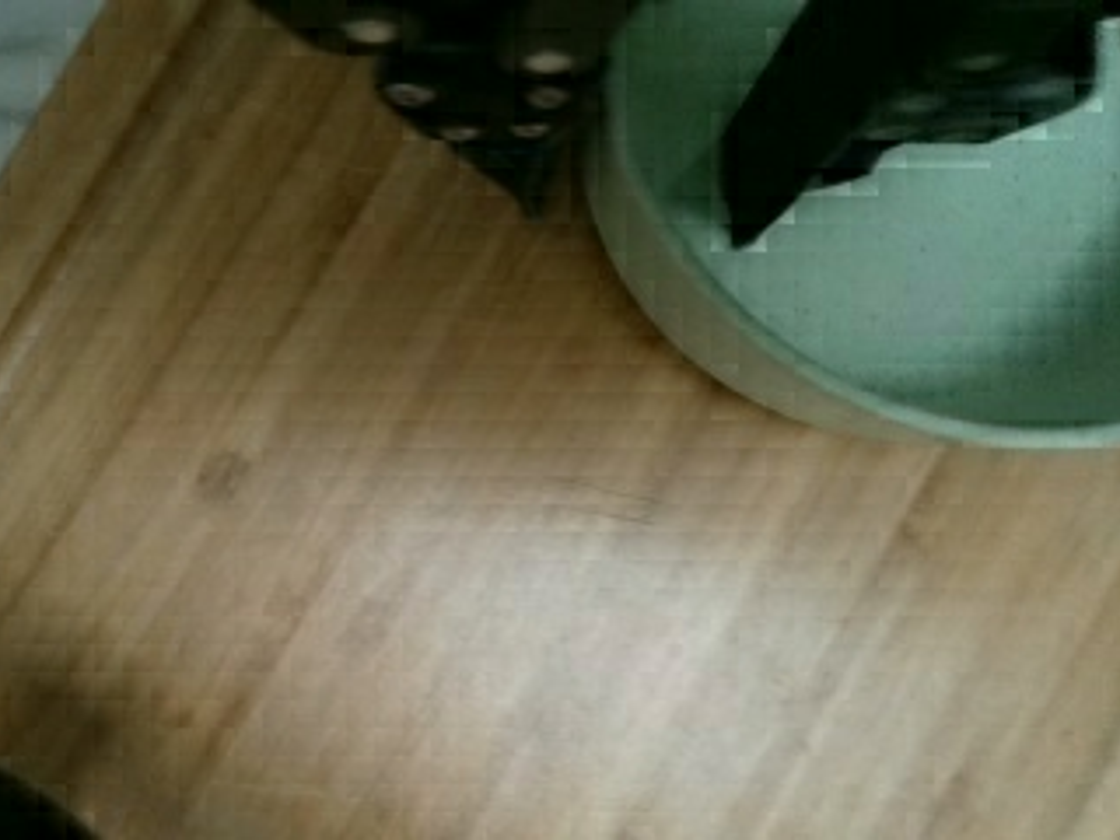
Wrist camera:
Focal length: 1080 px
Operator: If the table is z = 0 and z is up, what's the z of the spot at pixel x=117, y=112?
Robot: ~0.0 inches
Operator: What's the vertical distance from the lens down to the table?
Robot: ~7.6 inches
